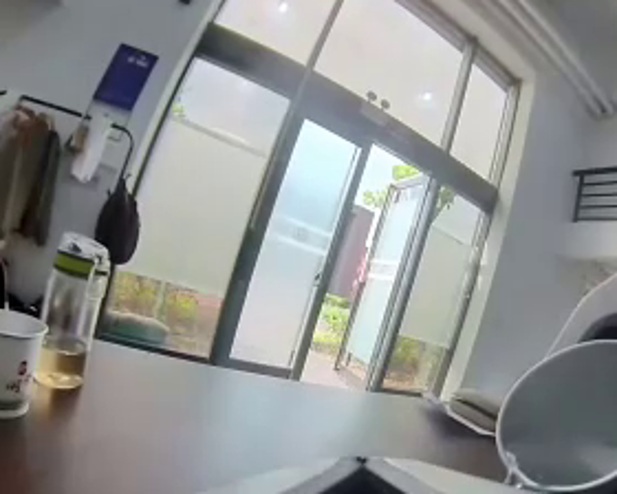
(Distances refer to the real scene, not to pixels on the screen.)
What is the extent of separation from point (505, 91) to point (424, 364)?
354.6cm

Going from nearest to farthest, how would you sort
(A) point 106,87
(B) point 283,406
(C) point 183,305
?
(B) point 283,406, (A) point 106,87, (C) point 183,305

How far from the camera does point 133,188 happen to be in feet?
7.680

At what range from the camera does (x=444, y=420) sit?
1.972ft

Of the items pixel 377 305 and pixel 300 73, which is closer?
pixel 300 73

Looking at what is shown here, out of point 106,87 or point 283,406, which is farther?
point 106,87

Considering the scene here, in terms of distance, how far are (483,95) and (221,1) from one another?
9.795 ft

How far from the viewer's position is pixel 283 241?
2752 mm

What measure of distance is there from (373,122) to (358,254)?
1292 mm

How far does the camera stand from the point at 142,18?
6.896 feet

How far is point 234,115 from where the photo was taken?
8.679 feet

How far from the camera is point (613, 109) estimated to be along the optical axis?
3.428 meters

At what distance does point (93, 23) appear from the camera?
1.985 m

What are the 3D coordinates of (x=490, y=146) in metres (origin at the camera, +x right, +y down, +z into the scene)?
(2.113, -1.246, 3.560)

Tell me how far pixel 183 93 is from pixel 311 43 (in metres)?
1.212

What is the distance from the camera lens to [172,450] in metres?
0.285

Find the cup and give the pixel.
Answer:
(591,422)

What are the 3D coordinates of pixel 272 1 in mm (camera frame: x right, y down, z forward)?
(-373, -2218, 2720)
